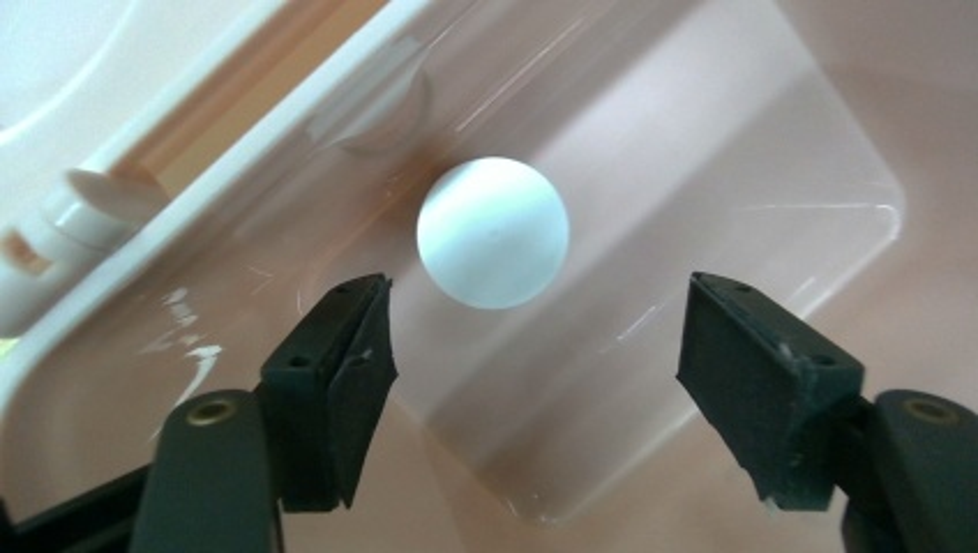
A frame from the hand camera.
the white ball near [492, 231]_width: 4.0cm
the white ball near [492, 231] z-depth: 13.2cm
